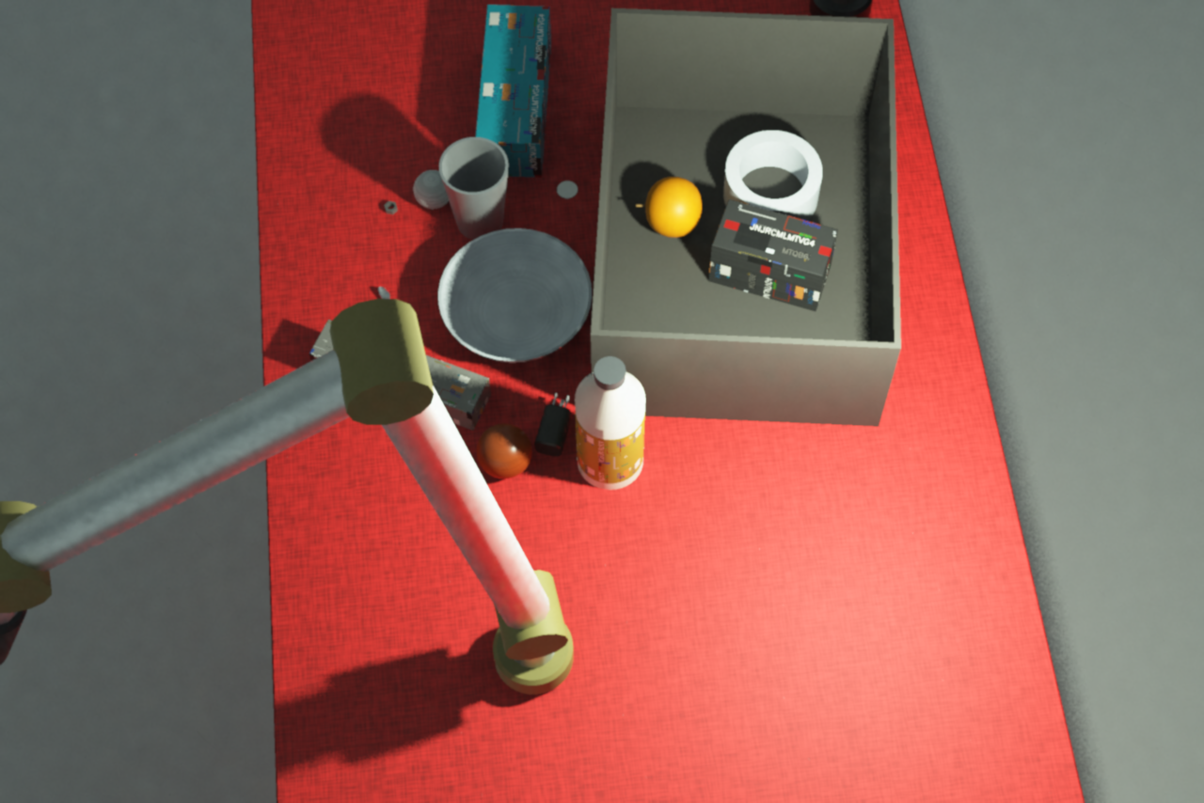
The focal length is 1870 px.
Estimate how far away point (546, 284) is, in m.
2.04
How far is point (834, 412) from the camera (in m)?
1.94
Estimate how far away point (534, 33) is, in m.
2.12
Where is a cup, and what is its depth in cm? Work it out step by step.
Pixel: (473, 176)
Edges: (464, 138), (495, 230)
Apparent size = √((495 − 464)² + (230 − 138)²) = 97 px
True size ≈ 10.6 cm
Depth = focal length × true size ÷ apparent size = 1870 × 10.6 ÷ 97 = 204.4 cm
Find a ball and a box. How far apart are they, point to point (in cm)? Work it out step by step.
Ball: pixel (504, 450), depth ≈ 189.1 cm
Box: pixel (772, 255), depth ≈ 196.6 cm
Difference across the image ≈ 34.4 cm
Depth difference = 196.6 − 189.1 = 7.5 cm
Distance = √(difference across the image² + depth difference²) = √(34.4² + 7.5²) = 35.2 cm
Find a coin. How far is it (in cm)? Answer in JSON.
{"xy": [567, 190], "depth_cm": 209.5}
